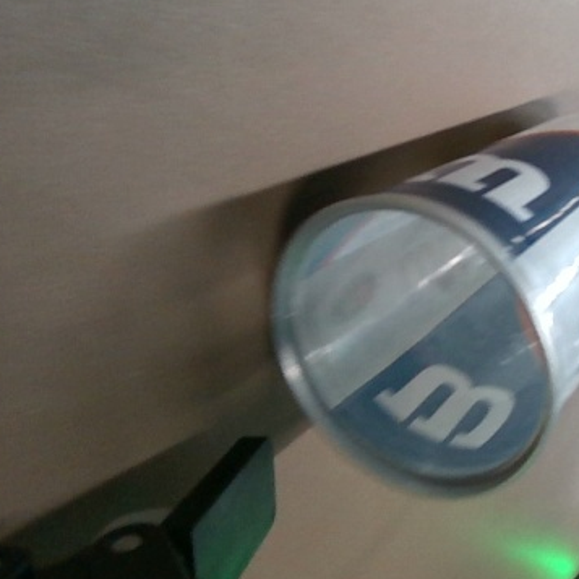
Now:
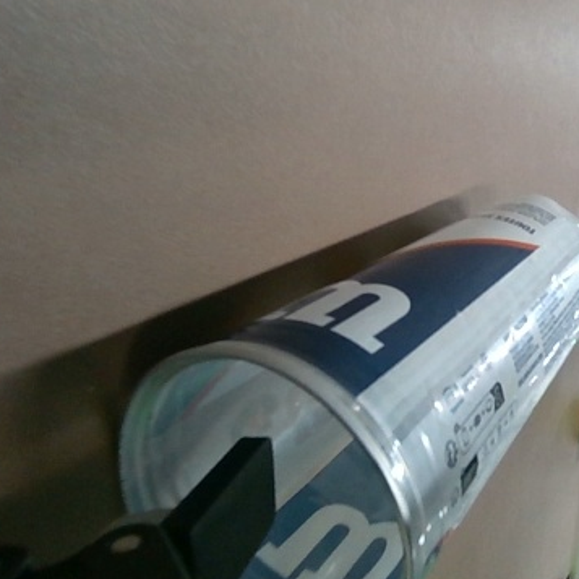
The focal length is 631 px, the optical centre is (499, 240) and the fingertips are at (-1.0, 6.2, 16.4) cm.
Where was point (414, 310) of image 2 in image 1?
[553, 188]
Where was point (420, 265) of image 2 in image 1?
[548, 148]
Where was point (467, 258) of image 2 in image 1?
out of view
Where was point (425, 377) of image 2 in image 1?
[568, 250]
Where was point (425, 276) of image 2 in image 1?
[557, 159]
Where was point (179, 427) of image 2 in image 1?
[322, 273]
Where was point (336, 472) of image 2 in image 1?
[451, 335]
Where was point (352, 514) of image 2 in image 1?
[458, 376]
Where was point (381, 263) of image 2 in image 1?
[498, 146]
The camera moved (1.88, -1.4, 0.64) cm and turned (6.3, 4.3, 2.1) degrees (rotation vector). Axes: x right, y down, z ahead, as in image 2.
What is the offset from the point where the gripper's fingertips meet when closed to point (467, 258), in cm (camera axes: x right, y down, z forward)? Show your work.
In image 1: out of view, so can't triangulate
Depth ≈ 20.5 cm
Right of the camera = (x − centre x) × depth ÷ focal length = (467 − 499) × 20.5 ÷ 631 = -1.0 cm
Down from the camera = (y − centre y) × depth ÷ focal length = (258 − 240) × 20.5 ÷ 631 = 0.6 cm
From the fingertips = (right, down, depth) − fingertips = (-1.0, 0.6, 20.5) − (-1.0, 6.2, 16.4) = (0.0, -5.6, 4.1) cm
Is that point where the fingertips would close? no
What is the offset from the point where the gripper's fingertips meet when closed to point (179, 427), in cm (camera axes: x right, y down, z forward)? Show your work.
In image 1: (322, 273)
Lens distortion: small
With the camera's turn undone = (322, 273) rotated by (-6.3, -4.3, -2.1) degrees = (270, 353)
Disparity in x = 270 − 179 = 91 px
Pixels from centre = 270 − 499 = -229 px
Depth = (focal length × move right − pixels from centre × move ahead) ÷ disparity = (631 × 1.88 − (-229) × 0.64) ÷ 91 = (1186.28 − (-146.56)) ÷ 91 = 1332.84 ÷ 91 = 14.6 cm
Right of the camera = (x − centre x) × depth ÷ focal length = (179 − 499) × 14.6 ÷ 631 = -7.4 cm
Down from the camera = (y − centre y) × depth ÷ focal length = (427 − 240) × 14.6 ÷ 631 = 4.3 cm
From the fingertips = (right, down, depth) − fingertips = (-7.4, 4.3, 14.6) − (-1.0, 6.2, 16.4) = (-6.4, -1.9, -1.8) cm
Is that point where the fingertips would close? no
